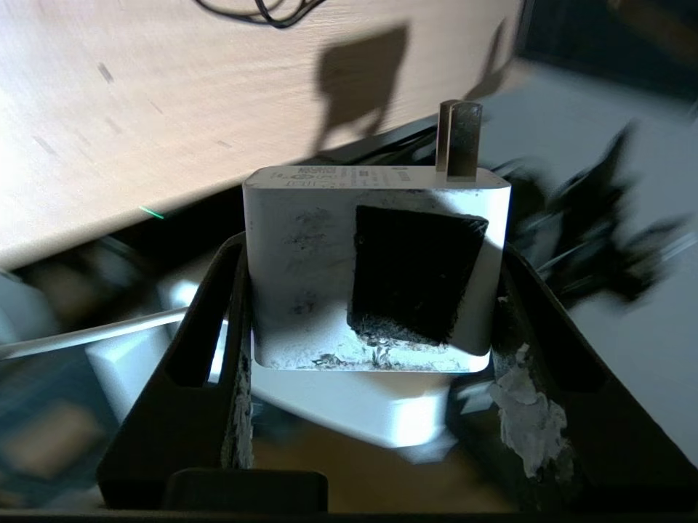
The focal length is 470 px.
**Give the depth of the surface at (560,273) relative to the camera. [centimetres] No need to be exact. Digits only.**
63

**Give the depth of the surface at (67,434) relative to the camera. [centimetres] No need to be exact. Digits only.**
37

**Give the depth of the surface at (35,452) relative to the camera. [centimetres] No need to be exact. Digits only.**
36

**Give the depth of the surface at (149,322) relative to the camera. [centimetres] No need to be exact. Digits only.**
38

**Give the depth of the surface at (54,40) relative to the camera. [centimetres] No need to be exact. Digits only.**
25

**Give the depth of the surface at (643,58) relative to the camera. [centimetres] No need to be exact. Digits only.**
60

